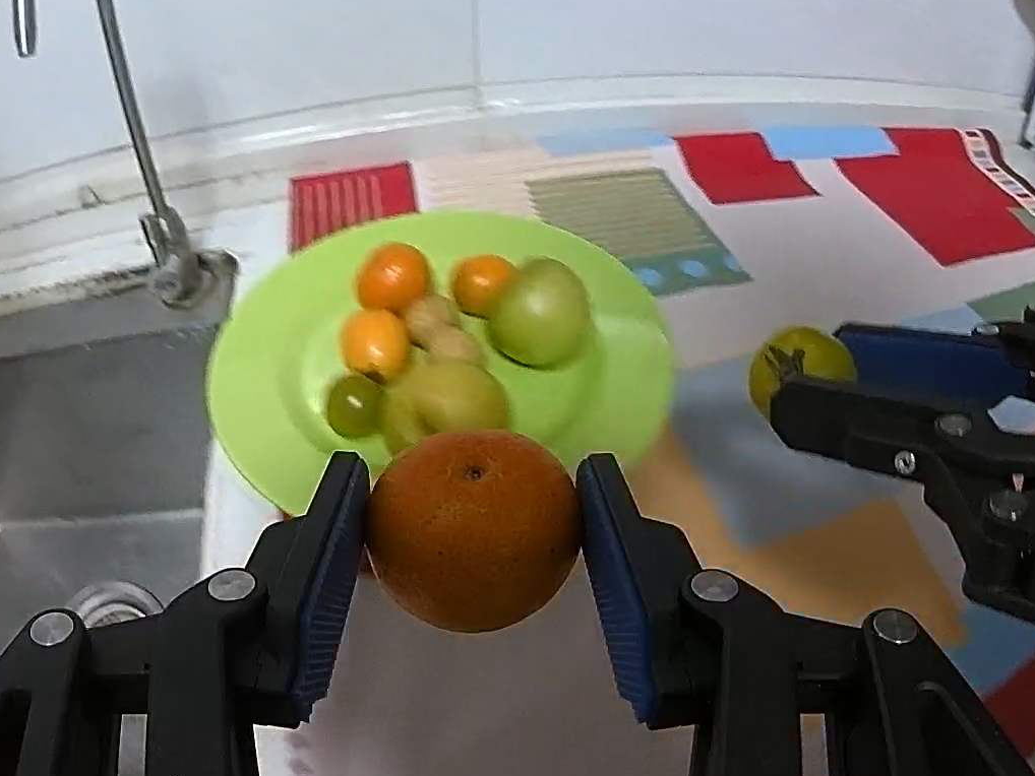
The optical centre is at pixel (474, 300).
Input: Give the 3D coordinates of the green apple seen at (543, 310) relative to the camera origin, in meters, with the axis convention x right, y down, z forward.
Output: [0.032, 0.000, 0.274]
